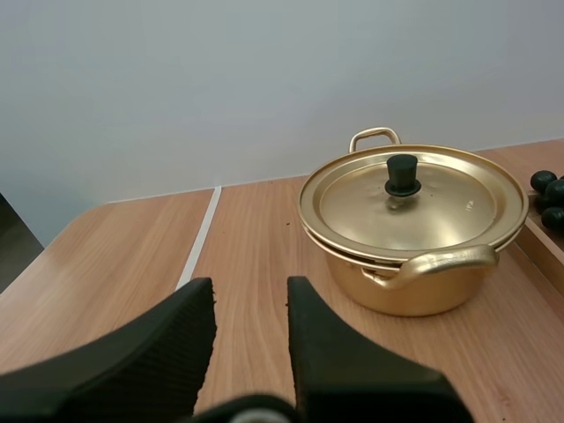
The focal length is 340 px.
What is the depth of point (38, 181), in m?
0.509
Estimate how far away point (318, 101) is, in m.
0.438
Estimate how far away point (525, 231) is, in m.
0.292
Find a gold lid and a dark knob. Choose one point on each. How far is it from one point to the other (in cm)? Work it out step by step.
Gold lid: pixel (469, 203), depth ≈ 25.0 cm
Dark knob: pixel (402, 184), depth ≈ 26.4 cm
Offset across the image ≈ 4.7 cm
Depth offset = 26.4 - 25.0 = 1.4 cm
Distance = sqrt(offset across the image^2 + depth offset^2) = sqrt(4.7^2 + 1.4^2) = 4.9 cm
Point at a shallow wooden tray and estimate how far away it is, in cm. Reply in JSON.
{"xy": [543, 246], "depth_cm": 27.0}
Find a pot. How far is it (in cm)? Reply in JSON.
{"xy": [411, 222], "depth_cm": 24.0}
